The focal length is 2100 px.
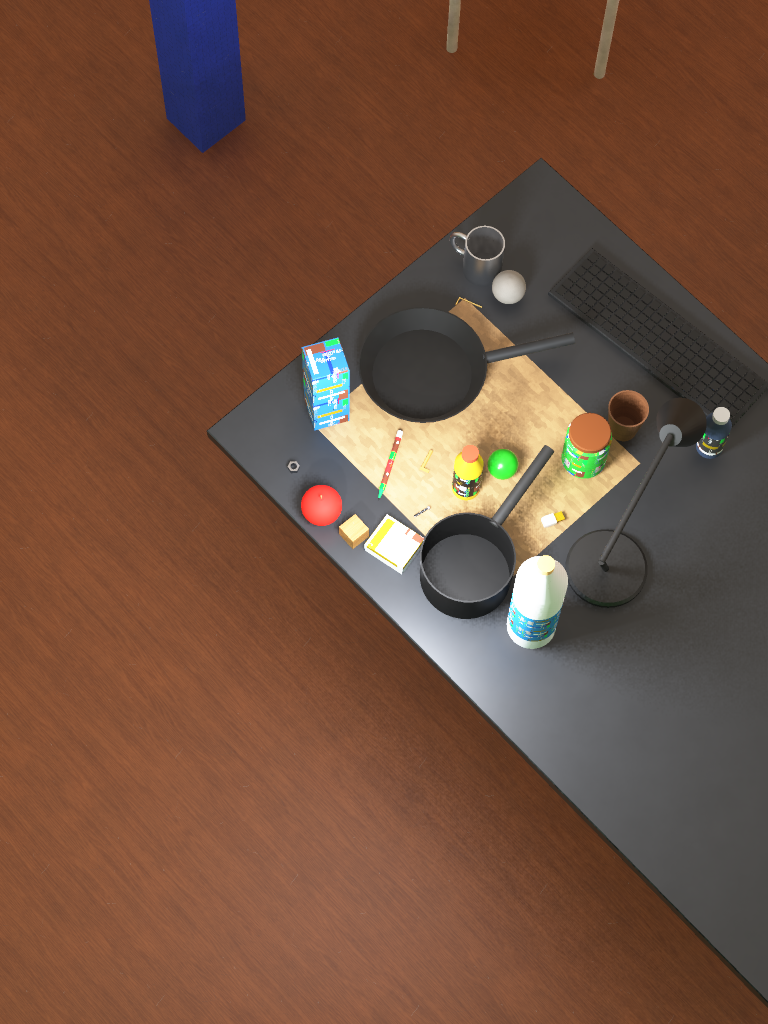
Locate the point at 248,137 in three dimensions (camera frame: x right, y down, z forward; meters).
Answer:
(-0.338, -0.933, 5.231)

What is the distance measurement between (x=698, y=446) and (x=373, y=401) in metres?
0.60

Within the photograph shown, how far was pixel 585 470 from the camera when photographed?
3.82 m

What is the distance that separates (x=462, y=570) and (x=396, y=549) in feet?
0.41

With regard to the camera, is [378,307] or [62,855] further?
[62,855]

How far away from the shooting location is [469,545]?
3.81 meters

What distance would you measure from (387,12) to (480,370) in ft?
5.88

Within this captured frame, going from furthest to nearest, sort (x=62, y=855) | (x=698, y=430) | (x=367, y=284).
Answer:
(x=367, y=284), (x=62, y=855), (x=698, y=430)

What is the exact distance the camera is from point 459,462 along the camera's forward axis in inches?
147.06

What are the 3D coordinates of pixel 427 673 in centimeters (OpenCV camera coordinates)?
(9.8, 36.2, 470.9)

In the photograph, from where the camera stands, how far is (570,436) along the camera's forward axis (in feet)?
12.34

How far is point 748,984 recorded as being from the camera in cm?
352.9

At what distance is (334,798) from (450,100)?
5.963ft

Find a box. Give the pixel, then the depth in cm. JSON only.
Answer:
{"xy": [326, 383], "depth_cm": 372.5}

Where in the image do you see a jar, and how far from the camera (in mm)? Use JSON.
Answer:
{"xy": [586, 445], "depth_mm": 3753}

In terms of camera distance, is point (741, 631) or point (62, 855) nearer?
point (741, 631)

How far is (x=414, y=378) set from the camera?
12.904ft

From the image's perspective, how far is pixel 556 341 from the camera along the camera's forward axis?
389.4 centimetres

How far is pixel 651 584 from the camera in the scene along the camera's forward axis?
3789 millimetres
